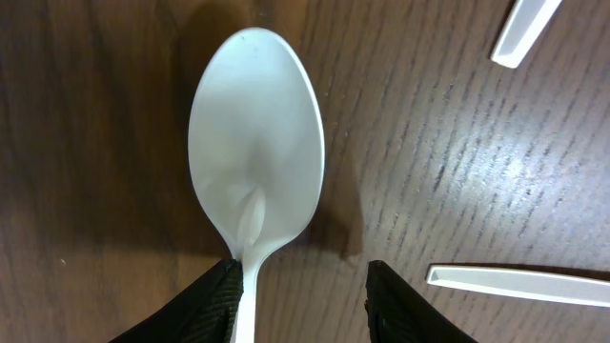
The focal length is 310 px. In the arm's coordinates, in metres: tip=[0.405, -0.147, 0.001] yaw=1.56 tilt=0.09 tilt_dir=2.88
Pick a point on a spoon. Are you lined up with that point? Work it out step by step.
Spoon: pixel (255, 153)
Going straight down, the gripper lands at: (301, 260)
Gap right in the image ~ -0.012 m
Gap up in the image ~ 0.039 m
Image right, in the arm's axes = (cos(yaw), sin(yaw)) = (cos(1.56), sin(1.56)) = (0.011, 1.000)
Image up, in the arm's axes = (-sin(yaw), cos(yaw)) = (-1.000, 0.011)
Move = gap right * image right + gap up * image up = -0.012 * (0.011, 1.000) + 0.039 * (-1.000, 0.011) = (-0.039, -0.012) m
New position = tip + move = (0.405, -0.147) + (-0.039, -0.012) = (0.366, -0.159) m
Distance to move = sqrt((-0.039)**2 + (-0.012)**2) = 0.041 m
Lined up (within 0.02 m)? 0.041 >= 0.02, so no
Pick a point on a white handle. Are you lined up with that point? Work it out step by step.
White handle: pixel (515, 285)
Going straight down, the gripper lands at: (301, 260)
Gap right in the image ~ 0.076 m
Gap up in the image ~ -0.010 m
Image right, in the arm's axes = (cos(yaw), sin(yaw)) = (cos(1.56), sin(1.56)) = (0.011, 1.000)
Image up, in the arm's axes = (-sin(yaw), cos(yaw)) = (-1.000, 0.011)
Move = gap right * image right + gap up * image up = 0.076 * (0.011, 1.000) + (-0.010) * (-1.000, 0.011) = (0.011, 0.076) m
New position = tip + move = (0.405, -0.147) + (0.011, 0.076) = (0.416, -0.071) m
Distance to move = sqrt(0.011**2 + 0.076**2) = 0.077 m
Lined up (within 0.02 m)? 0.077 >= 0.02, so no
